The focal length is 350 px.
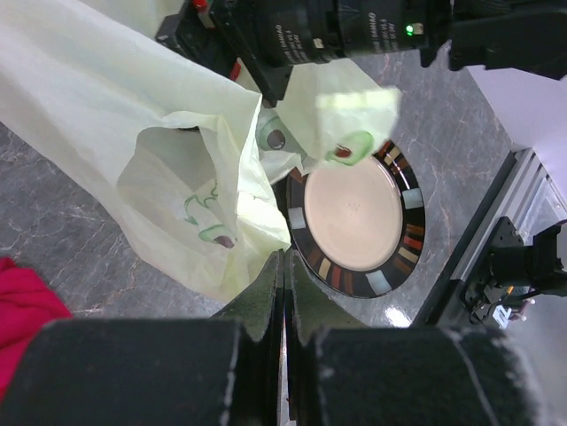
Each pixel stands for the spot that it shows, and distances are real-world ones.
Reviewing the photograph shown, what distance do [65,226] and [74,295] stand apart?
5.9cm

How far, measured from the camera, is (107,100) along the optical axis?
0.619 feet

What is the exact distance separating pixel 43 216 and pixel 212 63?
0.200 metres

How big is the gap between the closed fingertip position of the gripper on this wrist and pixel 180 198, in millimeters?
95

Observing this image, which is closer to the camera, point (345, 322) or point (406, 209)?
point (345, 322)

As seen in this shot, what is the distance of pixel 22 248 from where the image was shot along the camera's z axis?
0.278 metres

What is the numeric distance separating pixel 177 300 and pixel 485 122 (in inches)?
24.65

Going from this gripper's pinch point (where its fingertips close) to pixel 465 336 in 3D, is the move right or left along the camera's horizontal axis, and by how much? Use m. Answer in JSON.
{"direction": "right", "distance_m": 0.019}

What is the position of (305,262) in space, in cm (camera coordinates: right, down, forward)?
(1.8, 5.1, 37.5)

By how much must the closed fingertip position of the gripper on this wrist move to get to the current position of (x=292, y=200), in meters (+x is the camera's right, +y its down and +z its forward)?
(0.006, -0.034, 0.234)

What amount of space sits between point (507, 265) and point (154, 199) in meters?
0.538

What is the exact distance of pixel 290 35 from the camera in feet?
0.685

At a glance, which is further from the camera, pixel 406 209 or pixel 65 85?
pixel 406 209

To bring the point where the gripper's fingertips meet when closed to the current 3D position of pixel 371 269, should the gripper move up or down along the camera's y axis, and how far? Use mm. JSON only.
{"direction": "down", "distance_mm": 50}

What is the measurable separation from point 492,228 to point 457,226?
0.089m

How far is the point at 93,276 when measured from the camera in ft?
0.982

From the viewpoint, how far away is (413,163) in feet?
1.728

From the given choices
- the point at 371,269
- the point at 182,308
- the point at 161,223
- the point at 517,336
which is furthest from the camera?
the point at 517,336

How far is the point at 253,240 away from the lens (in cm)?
15.0

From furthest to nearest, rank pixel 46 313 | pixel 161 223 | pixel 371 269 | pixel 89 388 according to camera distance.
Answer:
pixel 371 269 > pixel 46 313 > pixel 161 223 > pixel 89 388

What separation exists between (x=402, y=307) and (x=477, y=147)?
343 mm

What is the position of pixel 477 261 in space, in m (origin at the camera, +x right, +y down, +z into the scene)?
(0.305, 0.076, 0.557)

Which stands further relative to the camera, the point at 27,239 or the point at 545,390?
the point at 545,390

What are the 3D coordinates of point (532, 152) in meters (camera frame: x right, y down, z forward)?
(0.506, -0.129, 0.713)

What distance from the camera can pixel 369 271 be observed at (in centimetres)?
42.9

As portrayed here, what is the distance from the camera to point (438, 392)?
1.19 inches

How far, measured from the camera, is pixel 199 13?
0.639ft
